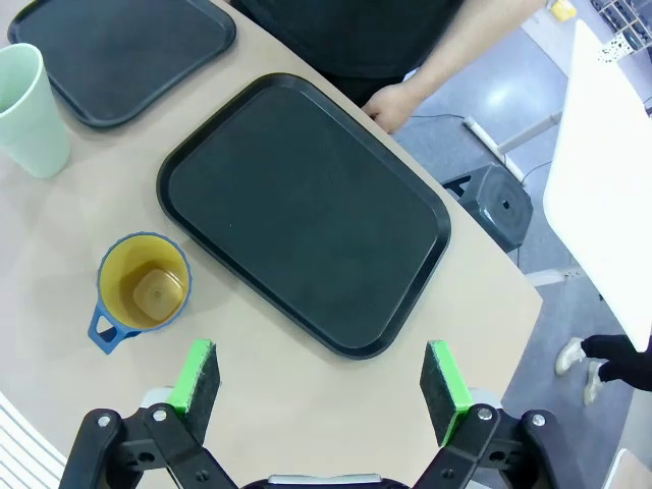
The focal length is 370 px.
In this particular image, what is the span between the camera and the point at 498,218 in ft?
3.902

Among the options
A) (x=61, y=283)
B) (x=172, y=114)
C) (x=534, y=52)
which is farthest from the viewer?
(x=534, y=52)

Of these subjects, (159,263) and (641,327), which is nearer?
(159,263)

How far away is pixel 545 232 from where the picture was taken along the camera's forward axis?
184.1cm

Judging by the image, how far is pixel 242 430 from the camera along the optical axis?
1.225ft

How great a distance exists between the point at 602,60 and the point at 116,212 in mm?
1600

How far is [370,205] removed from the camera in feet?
1.570

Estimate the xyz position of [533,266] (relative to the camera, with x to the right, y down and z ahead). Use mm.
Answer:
(1100, 66, 1751)

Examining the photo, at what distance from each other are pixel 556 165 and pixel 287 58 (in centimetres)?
60.1

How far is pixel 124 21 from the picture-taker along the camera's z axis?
40.2cm

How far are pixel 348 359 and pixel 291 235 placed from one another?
15.9 cm

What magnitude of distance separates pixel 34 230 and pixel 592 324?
8.409ft

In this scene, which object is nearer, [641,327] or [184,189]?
[184,189]

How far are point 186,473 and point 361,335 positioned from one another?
0.377m

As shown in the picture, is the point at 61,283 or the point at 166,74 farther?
the point at 166,74

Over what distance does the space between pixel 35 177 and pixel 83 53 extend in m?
0.191

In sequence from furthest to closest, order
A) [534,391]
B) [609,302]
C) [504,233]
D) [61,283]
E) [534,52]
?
1. [534,52]
2. [534,391]
3. [504,233]
4. [609,302]
5. [61,283]

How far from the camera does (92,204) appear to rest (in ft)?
1.181

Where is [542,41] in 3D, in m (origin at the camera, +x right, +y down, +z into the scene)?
(1.813, -1.788, 2.343)

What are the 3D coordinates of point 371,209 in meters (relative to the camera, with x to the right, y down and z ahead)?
(0.058, -0.058, 0.477)

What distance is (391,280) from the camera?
46.7cm

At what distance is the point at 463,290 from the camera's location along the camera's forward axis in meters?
0.510

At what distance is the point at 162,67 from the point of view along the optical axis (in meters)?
0.413
